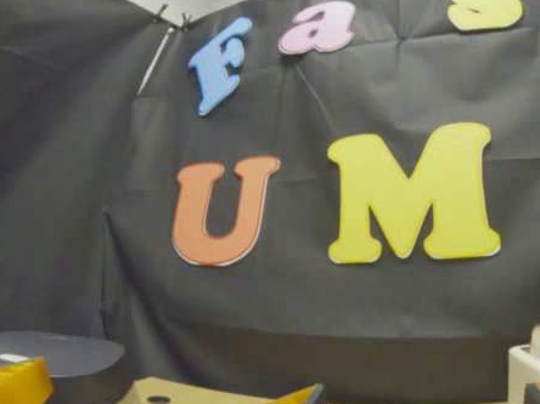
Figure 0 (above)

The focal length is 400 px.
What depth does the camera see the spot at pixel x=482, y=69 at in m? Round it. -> 0.78
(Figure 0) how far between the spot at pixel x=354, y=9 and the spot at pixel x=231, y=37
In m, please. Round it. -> 0.42
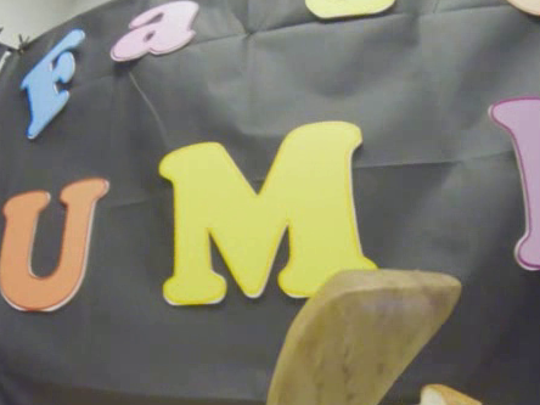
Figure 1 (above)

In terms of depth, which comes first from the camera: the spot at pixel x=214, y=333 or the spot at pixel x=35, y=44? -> spot at pixel x=214, y=333
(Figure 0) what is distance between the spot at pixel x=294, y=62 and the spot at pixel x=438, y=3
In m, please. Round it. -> 0.44
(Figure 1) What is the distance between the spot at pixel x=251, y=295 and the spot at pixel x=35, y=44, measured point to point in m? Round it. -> 1.20
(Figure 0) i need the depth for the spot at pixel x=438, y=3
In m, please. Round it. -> 0.92
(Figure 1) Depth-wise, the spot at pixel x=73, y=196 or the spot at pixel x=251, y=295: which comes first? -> spot at pixel x=251, y=295
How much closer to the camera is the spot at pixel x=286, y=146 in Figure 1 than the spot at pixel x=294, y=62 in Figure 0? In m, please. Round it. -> 0.41
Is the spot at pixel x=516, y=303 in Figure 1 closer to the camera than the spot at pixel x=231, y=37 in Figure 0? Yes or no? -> Yes
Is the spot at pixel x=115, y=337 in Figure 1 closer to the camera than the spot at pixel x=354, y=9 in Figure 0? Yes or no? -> Yes
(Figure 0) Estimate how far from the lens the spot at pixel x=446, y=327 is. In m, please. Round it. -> 0.65
